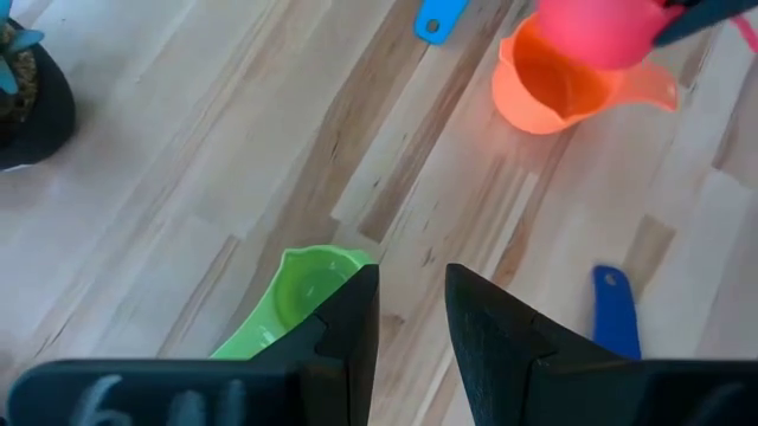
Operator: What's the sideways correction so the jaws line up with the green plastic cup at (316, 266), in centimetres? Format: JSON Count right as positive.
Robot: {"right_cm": -5.4}
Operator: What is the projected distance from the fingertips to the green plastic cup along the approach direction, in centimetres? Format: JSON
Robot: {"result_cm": 13.4}
